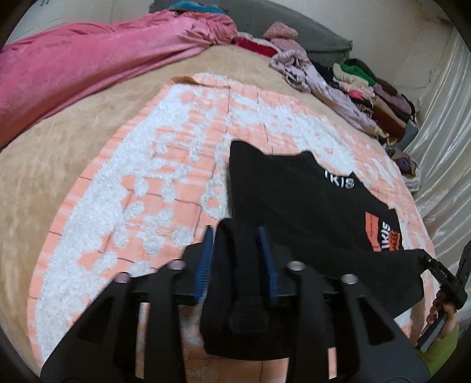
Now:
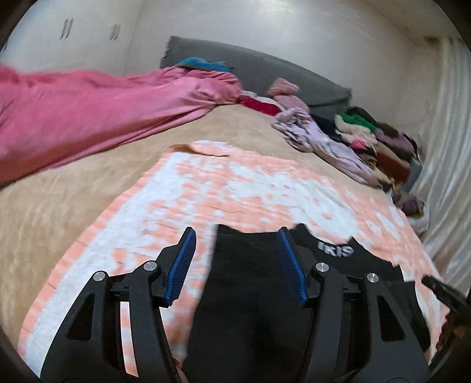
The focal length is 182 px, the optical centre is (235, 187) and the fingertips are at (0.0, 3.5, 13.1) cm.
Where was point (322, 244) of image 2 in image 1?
[326, 173]
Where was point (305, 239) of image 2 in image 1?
[312, 165]
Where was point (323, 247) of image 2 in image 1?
[328, 176]
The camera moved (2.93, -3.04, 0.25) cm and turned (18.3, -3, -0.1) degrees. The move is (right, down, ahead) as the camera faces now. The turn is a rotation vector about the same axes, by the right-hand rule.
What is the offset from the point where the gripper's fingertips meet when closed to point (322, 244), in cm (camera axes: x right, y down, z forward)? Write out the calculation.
Same point in image 1: (326, 173)
Lens distortion: large, but it mostly cancels out here
Corrected for the turn = (326, 173) rotated by (-18.3, 3, 0.1) degrees = (341, 233)
Disparity in x = 341 - 322 = 19 px
Pixels from centre = 341 - 235 = 106 px
Depth = (focal length · move right - pixels from centre · move ahead) / disparity = (182 · 2.93 - 106 · 0.25) / 19 = (533.26 - 26.5) / 19 = 506.76 / 19 = 26.7 cm
Right of the camera ≈ 14.6 cm
Down from the camera ≈ 9.4 cm
From the fingertips = (right, down, depth) - fingertips = (14.6, 9.4, 26.7) - (0.0, 3.5, 13.1) = (14.6, 5.9, 13.6) cm
Between the fingers? no
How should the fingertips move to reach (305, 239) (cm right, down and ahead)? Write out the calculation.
Same point in image 1: (312, 165)
Lens distortion: small
Corrected for the turn = (312, 165) rotated by (-18.3, 3, 0.1) degrees = (325, 224)
Disparity in x = 325 - 305 = 20 px
Pixels from centre = 325 - 235 = 90 px
Depth = (focal length · move right - pixels from centre · move ahead) / disparity = (182 · 2.93 - 90 · 0.25) / 20 = (533.26 - 22.5) / 20 = 510.76 / 20 = 25.5 cm
Right of the camera ≈ 10.8 cm
Down from the camera ≈ 7.9 cm
From the fingertips = (right, down, depth) - fingertips = (10.8, 7.9, 25.5) - (0.0, 3.5, 13.1) = (10.8, 4.4, 12.4) cm
Between the fingers? no
